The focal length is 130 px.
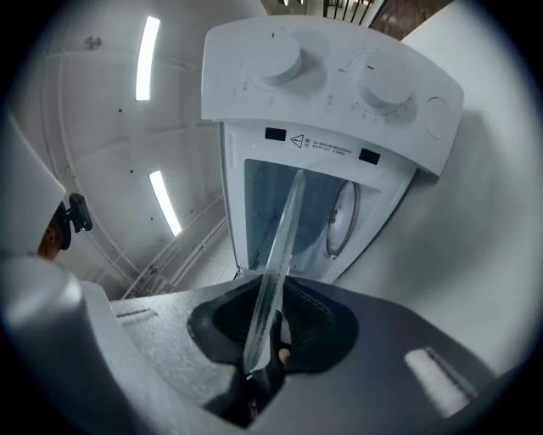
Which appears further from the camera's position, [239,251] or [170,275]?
[170,275]

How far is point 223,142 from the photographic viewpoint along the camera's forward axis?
0.381 feet

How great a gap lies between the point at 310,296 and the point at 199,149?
115.66 inches

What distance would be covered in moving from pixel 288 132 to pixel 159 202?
178.6 cm

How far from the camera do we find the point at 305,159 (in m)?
0.110

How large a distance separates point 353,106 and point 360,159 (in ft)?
0.166

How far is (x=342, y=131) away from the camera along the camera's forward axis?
6.8 centimetres

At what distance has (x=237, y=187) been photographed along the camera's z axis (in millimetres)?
146

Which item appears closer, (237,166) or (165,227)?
(237,166)

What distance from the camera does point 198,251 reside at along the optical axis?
223.7cm

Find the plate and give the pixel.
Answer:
(279, 264)

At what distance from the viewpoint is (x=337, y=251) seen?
191mm

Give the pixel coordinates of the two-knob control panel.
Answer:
(340, 76)

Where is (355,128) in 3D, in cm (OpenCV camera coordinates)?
(5.1, -5.6, 6.5)

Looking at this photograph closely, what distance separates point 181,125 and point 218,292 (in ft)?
8.652

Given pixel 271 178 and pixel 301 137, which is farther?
pixel 271 178

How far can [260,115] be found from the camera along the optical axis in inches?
2.92

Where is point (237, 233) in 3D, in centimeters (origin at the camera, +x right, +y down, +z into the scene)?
(-5.8, 2.8, 19.8)

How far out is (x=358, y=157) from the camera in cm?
9.5
